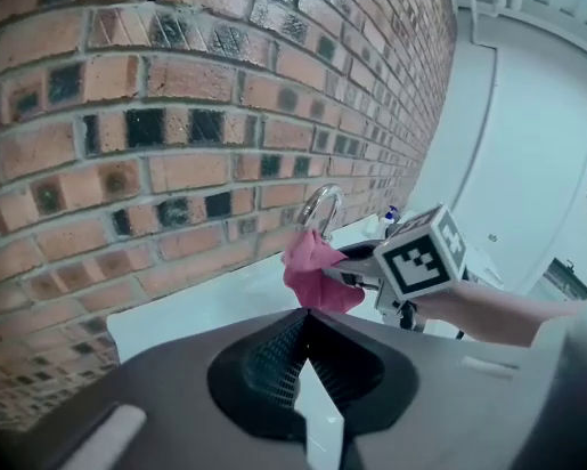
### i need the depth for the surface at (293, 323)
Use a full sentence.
The distance from the camera to the surface at (293, 323) comes out to 9.2cm.

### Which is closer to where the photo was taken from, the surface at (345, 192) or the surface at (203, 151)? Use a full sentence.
Of the surface at (345, 192) and the surface at (203, 151), nearest the camera position is the surface at (203, 151).

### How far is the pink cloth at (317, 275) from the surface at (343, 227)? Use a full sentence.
The distance of the pink cloth at (317, 275) from the surface at (343, 227) is about 43.4cm.

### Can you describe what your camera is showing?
A pink cloth is held against a curved metal faucet beside a brick wall, with a black-and-white marker cube and someone's arm to the right.

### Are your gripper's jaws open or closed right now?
They look closed or nearly closed

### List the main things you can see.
Brick wall, faucet, pink cloth, marker cube, arm, white surface

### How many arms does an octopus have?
Eight

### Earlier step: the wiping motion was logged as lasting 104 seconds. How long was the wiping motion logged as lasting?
The wiping motion was logged as lasting 104 seconds.

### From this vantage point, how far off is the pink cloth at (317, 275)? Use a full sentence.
In this image, the depth of the pink cloth at (317, 275) is roughly 26.3cm.

